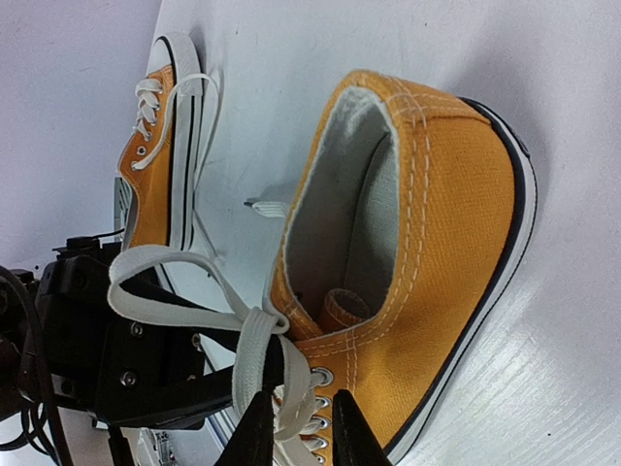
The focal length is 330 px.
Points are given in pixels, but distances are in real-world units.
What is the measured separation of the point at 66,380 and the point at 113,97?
55.2 centimetres

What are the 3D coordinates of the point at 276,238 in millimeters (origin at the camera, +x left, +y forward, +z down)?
(18, 223, 3)

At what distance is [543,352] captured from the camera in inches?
3.81

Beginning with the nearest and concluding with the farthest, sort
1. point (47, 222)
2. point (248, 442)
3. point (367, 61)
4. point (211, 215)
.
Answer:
point (248, 442)
point (367, 61)
point (211, 215)
point (47, 222)

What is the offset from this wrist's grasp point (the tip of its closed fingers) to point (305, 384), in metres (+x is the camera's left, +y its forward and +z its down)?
(0.002, 0.014, 0.001)

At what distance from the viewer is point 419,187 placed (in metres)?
0.07

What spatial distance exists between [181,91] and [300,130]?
16.1cm

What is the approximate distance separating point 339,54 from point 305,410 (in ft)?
0.56

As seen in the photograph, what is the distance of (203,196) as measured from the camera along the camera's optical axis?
0.31 metres

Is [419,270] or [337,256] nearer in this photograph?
[419,270]

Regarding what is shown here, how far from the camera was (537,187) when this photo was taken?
9.7 cm

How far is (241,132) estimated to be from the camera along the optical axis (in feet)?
0.81

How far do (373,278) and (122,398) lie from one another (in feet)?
0.37

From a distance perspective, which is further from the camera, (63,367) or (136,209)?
(136,209)

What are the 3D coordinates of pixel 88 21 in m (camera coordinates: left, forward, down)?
(0.356, 0.397, -0.351)

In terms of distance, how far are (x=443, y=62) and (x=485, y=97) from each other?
24 mm

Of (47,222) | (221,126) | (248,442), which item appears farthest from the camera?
(47,222)

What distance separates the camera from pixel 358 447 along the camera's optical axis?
2.50 inches

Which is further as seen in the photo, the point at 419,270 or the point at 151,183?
the point at 151,183

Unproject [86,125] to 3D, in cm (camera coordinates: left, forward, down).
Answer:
(39.5, 50.2, -19.7)

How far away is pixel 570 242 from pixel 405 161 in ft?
0.25

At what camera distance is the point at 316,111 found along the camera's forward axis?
180mm

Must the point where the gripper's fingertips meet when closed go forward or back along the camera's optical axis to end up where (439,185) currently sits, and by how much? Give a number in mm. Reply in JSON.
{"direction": "back", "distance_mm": 28}

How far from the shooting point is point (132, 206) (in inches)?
12.85

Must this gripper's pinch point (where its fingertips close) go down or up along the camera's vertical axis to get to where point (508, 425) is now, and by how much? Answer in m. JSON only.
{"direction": "down", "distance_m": 0.029}

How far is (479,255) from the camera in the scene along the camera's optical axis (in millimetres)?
79

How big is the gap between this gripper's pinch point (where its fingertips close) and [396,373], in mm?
30
